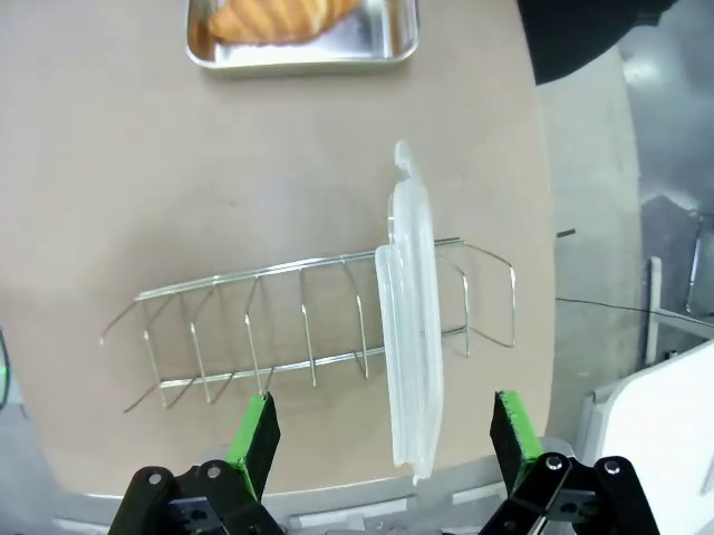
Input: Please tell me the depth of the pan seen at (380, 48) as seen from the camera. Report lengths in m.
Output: 0.329 m.
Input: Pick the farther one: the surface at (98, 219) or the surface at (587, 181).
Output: That would be the surface at (587, 181).
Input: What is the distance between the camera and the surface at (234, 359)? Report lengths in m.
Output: Somewhere near 0.352 m.
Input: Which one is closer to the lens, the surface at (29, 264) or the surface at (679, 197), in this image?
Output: I'd say the surface at (29, 264).
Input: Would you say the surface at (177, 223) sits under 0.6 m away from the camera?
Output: Yes
